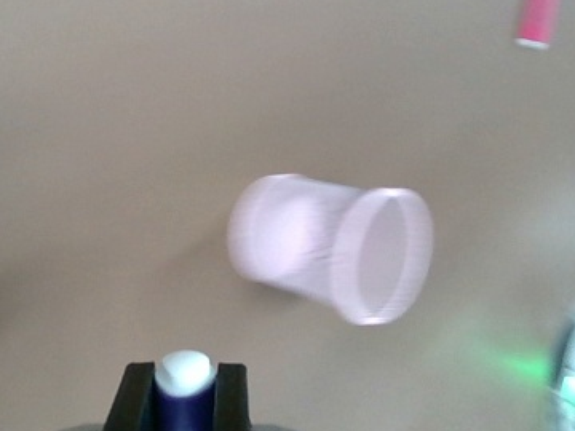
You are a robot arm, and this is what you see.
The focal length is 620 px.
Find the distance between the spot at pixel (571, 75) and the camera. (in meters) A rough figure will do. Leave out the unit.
0.87
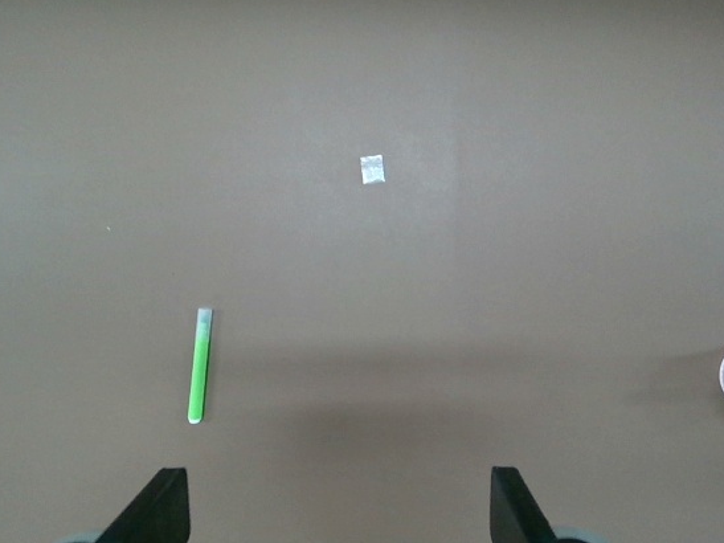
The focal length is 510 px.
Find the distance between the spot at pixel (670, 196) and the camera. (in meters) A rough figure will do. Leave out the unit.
0.55
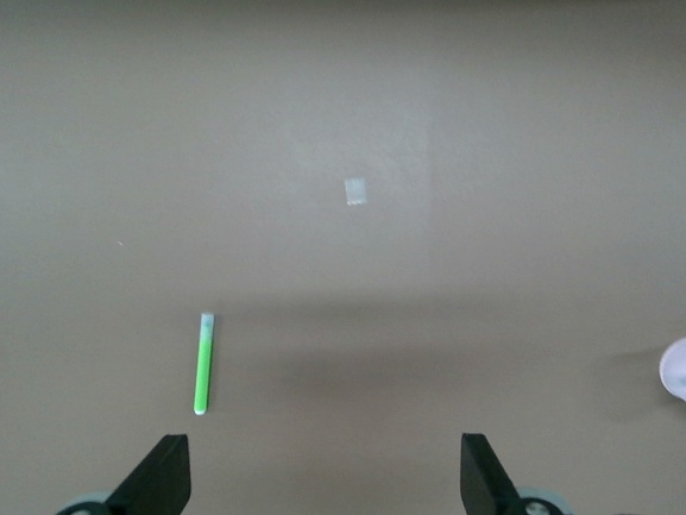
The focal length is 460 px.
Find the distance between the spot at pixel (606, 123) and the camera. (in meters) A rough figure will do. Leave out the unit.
0.55
